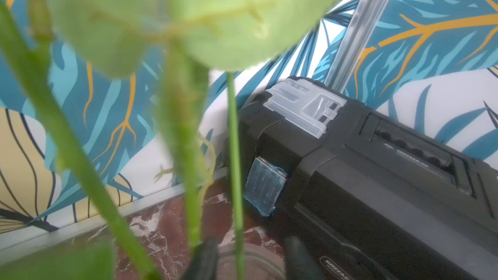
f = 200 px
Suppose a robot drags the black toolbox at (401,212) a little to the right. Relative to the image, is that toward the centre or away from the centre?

away from the centre

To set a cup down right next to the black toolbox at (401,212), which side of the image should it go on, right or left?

right

